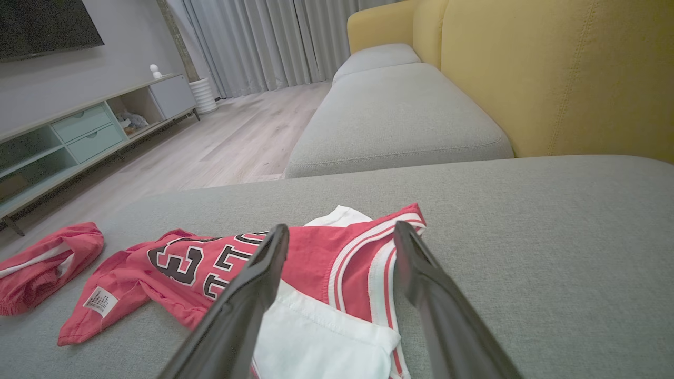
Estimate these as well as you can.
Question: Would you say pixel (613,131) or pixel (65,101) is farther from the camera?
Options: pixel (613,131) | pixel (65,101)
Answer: pixel (65,101)

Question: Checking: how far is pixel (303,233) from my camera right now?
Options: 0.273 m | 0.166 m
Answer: 0.273 m

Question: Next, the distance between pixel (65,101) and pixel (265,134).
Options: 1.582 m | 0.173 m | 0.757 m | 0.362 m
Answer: 1.582 m

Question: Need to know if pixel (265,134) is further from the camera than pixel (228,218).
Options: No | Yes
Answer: Yes

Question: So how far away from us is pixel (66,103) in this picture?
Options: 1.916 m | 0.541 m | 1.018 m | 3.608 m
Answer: 1.916 m

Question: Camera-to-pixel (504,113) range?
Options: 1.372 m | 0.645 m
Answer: 0.645 m

